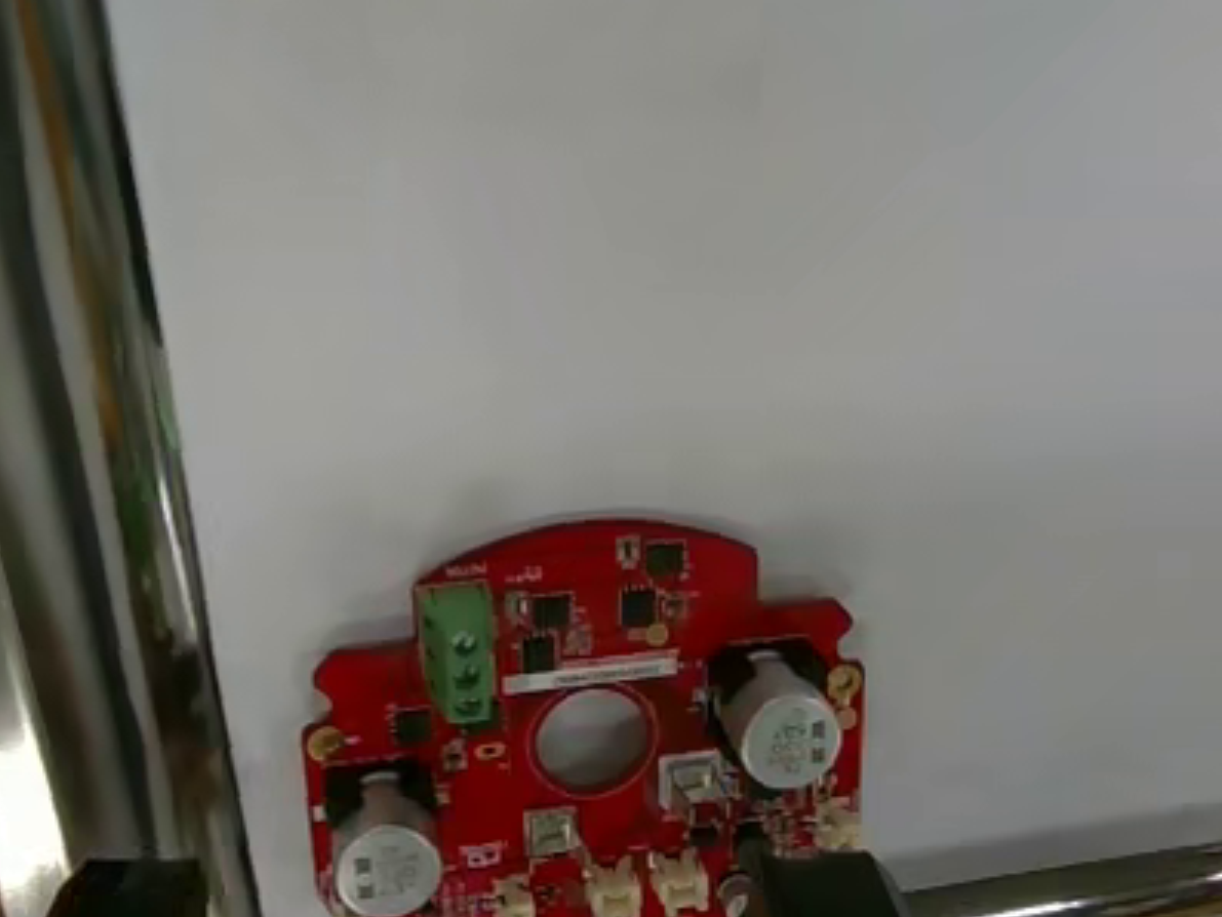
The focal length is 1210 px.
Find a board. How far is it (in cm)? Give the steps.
Location: (589, 770)
Edges: (307, 805), (863, 736)
Apparent size = sqrt((863 - 307)^2 + (805 - 736)^2) = 560 px
Actual size: about 9.2 cm
Depth = focal length * actual size / apparent size = 1210 * 9.2 / 560 = 19.9 cm
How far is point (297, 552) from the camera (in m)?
0.179
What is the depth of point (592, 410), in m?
0.178
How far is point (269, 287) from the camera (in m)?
0.164
